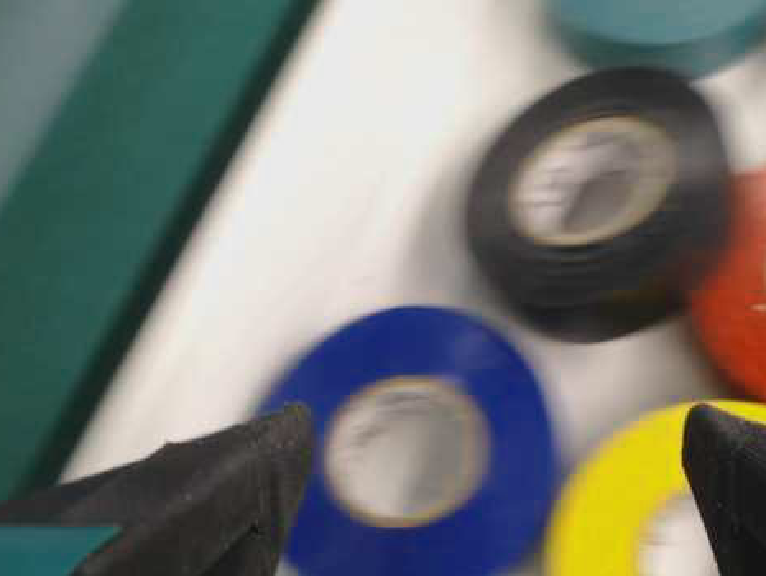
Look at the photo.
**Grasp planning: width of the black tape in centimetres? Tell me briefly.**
Roughly 6.3 cm.

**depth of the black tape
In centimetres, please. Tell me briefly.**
About 23.7 cm from the camera.

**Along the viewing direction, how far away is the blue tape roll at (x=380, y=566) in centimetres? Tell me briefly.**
Approximately 23.8 cm.

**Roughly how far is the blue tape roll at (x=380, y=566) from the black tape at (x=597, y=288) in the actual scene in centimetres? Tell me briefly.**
Roughly 8.0 cm in a straight line.

